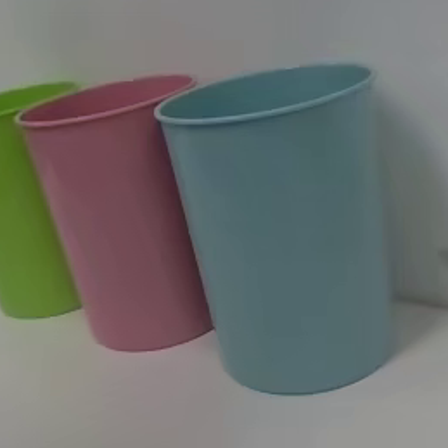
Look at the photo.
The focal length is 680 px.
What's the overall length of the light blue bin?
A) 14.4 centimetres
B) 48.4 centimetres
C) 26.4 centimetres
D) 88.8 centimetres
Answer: C)
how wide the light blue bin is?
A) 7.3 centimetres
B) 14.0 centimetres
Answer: B)
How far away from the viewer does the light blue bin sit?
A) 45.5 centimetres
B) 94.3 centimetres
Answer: A)
